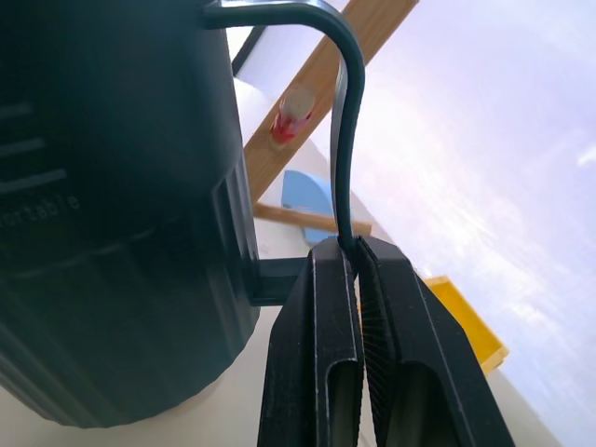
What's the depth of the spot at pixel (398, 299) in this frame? 0.069 m
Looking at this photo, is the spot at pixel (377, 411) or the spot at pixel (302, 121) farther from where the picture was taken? The spot at pixel (302, 121)
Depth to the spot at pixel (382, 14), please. 0.155 m
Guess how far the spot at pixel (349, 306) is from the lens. 0.068 m
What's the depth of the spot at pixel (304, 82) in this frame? 0.166 m
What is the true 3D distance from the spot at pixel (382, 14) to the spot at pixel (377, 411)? 0.153 m
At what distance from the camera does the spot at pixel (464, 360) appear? 0.061 m
